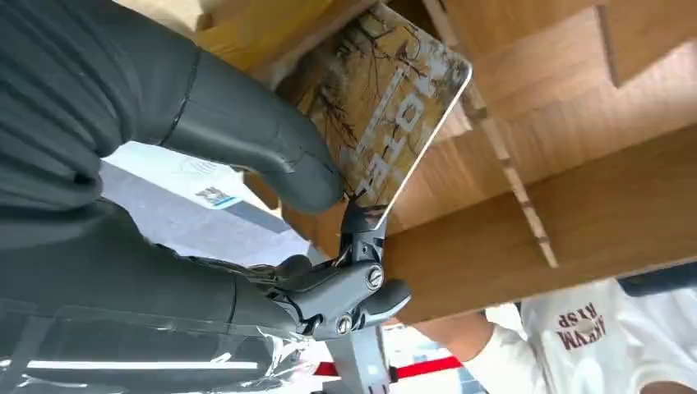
Compute the depth difference, pixel (603, 295) minus pixel (548, 172). Use a full sentence. In this image, pixel (603, 295) is behind pixel (548, 172) by roughly 37.8 centimeters.
Please determine whether pixel (205, 185) is closer to the camera than pixel (644, 154). No
What depth would a depth sensor at the camera report for pixel (667, 194)? Tell me briefly. The z-distance from the camera to pixel (667, 194) is 18.0 centimeters.
Checking: how far is pixel (602, 344) from my camera right now? Tell me briefly. The photo places pixel (602, 344) at a depth of 57.3 centimeters.
Find the distance between pixel (205, 167) and the camera. Use a full sentence. Seen from the camera, pixel (205, 167) lies at a depth of 23.3 centimeters.
How far apart, point to point, are pixel (602, 344) and pixel (667, 194)? Use a full sentence. Taking depth into account, pixel (602, 344) and pixel (667, 194) are 52.3 centimeters apart.
How far are pixel (205, 167) and pixel (205, 185) from each other? Use a full sentence. Pixel (205, 185) lies at a distance from pixel (205, 167) of about 2.2 centimeters.
